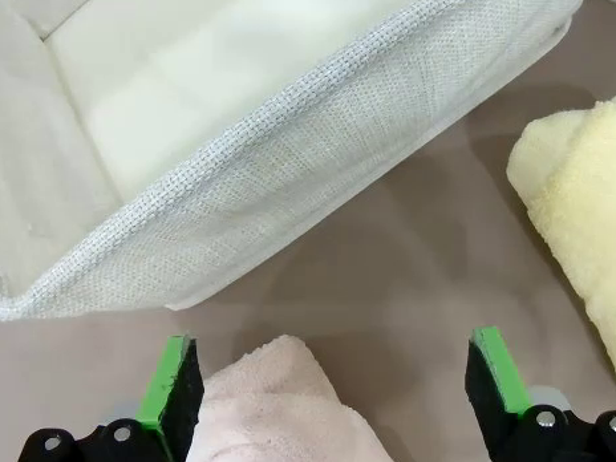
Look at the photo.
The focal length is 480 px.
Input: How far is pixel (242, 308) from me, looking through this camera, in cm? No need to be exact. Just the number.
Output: 25
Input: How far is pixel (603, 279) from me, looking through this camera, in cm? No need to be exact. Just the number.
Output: 17
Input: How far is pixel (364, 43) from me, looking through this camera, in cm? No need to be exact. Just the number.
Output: 11
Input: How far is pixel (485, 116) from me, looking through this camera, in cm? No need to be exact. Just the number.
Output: 23
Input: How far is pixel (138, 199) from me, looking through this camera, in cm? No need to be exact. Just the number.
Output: 11
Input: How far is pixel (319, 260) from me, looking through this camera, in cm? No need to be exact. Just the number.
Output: 24
